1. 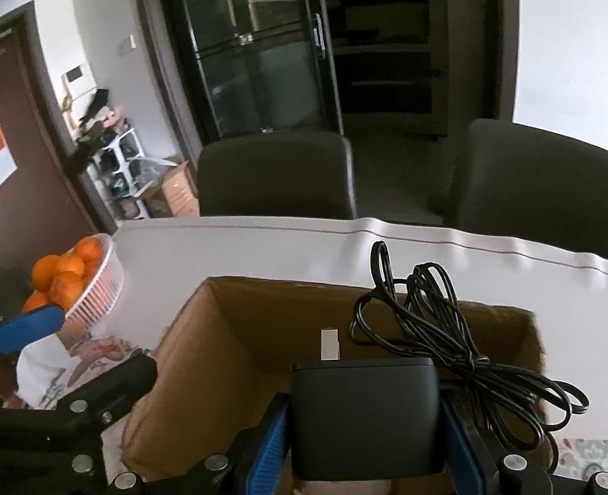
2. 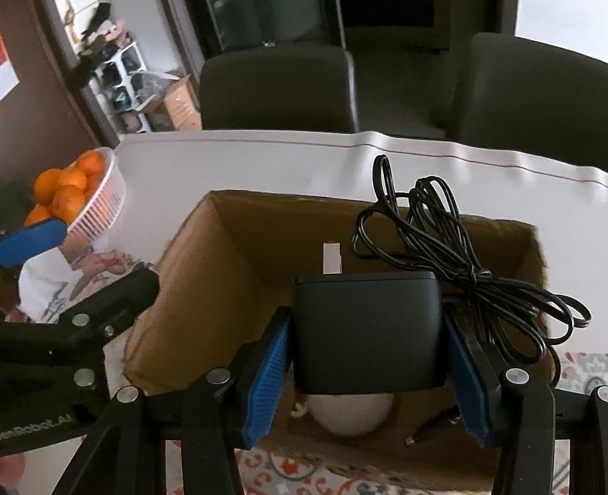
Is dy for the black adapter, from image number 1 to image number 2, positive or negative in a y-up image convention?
positive

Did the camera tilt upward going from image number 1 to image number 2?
no

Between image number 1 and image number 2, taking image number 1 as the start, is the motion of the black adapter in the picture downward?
no

